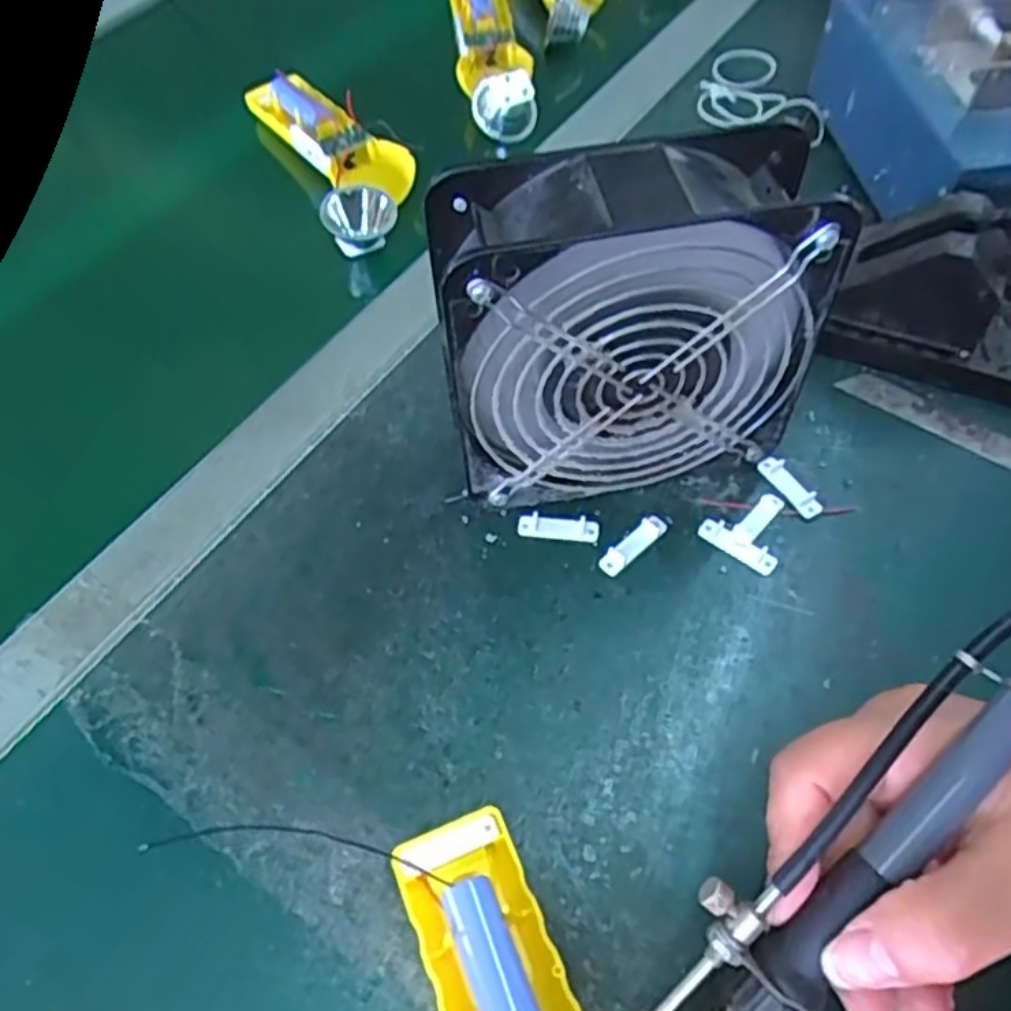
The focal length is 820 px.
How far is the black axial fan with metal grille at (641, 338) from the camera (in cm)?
34.5
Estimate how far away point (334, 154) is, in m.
0.523
